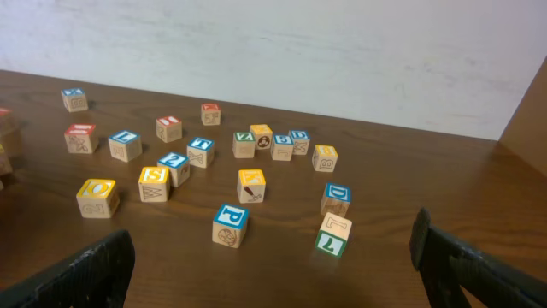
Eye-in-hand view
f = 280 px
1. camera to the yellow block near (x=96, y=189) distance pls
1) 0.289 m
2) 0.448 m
1)
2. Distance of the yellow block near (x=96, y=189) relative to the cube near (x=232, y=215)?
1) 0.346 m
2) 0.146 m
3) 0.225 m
2)
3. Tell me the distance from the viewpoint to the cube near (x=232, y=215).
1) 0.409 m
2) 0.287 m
2)
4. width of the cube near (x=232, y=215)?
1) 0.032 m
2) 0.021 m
1)
